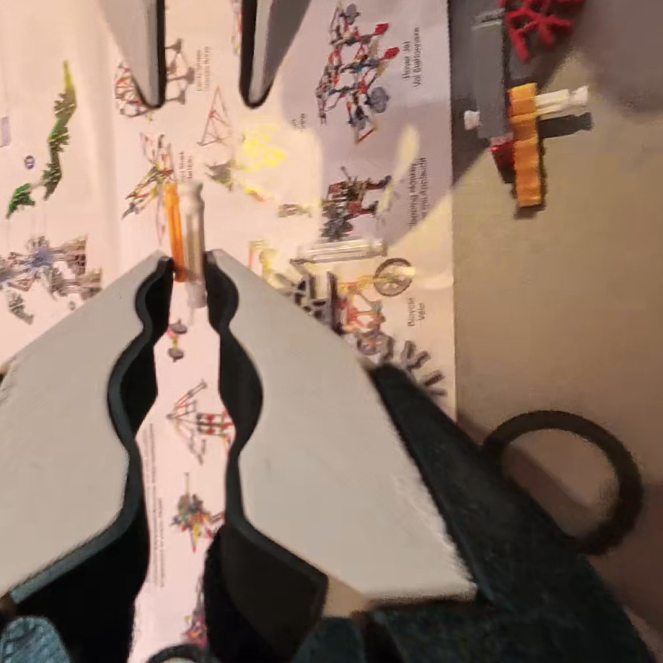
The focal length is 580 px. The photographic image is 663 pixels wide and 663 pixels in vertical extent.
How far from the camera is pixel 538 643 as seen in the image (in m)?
0.066

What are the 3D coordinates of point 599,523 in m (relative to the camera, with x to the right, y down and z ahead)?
(0.077, 0.060, 0.208)

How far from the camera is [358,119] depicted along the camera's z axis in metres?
0.228

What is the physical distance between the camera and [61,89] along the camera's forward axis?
0.824 feet

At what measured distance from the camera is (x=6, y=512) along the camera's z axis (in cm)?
6.4

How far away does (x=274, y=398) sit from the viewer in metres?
0.090

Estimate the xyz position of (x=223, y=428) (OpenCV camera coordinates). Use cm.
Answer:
(-4.9, 4.1, 24.0)

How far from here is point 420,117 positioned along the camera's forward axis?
22.3 cm

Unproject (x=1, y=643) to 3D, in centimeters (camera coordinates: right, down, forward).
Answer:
(-3.4, 3.2, 5.3)

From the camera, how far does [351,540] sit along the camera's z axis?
0.235 feet

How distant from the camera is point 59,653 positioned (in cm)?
5.3

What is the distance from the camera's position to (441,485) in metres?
0.081
